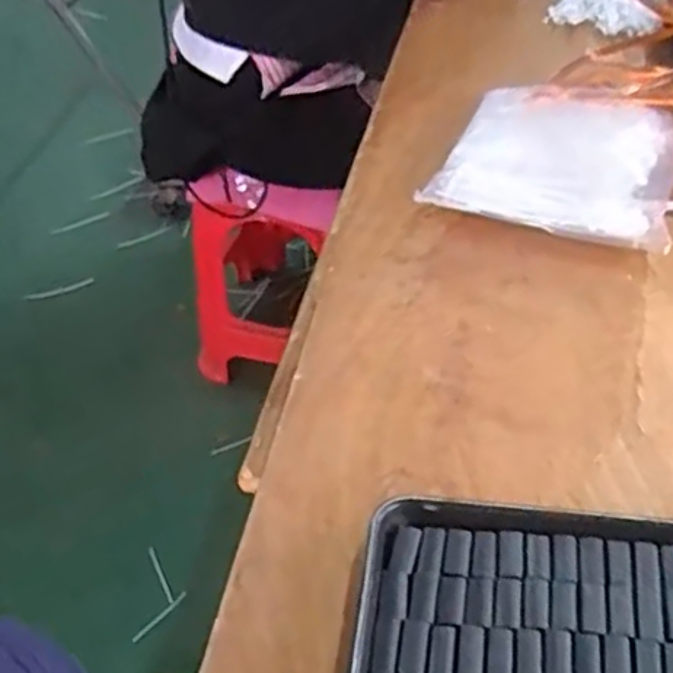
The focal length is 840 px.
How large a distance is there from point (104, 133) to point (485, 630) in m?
2.21

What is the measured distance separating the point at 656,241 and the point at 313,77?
68.9 centimetres

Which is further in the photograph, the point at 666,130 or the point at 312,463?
the point at 666,130

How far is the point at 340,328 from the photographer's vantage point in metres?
0.66

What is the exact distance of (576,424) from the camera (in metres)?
0.56

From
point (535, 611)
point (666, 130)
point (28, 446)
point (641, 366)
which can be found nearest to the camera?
point (535, 611)

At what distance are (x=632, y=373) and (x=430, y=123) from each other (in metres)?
0.39

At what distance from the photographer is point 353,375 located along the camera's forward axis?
0.61 metres

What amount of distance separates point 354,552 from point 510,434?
14.4cm

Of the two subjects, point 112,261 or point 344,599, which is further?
point 112,261

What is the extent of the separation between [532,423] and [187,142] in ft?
3.01

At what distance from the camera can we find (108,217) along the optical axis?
2148mm

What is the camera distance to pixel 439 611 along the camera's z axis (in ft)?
1.46

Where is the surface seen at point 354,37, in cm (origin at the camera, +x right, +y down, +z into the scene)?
(2.8, -43.5, 130.1)

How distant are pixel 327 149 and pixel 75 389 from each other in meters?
0.79

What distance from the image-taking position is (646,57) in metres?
0.88

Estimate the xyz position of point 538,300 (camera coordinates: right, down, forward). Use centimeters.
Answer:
(16.0, -2.7, 66.9)

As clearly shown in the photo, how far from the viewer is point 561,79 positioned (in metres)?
0.86

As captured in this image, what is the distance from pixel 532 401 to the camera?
582 mm

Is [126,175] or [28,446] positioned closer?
[28,446]

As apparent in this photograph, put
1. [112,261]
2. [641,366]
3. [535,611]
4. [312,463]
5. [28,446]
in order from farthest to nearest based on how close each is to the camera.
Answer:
[112,261] → [28,446] → [641,366] → [312,463] → [535,611]

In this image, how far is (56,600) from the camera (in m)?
1.76

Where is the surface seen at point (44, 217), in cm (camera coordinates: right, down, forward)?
(-72.7, -28.8, 216.3)
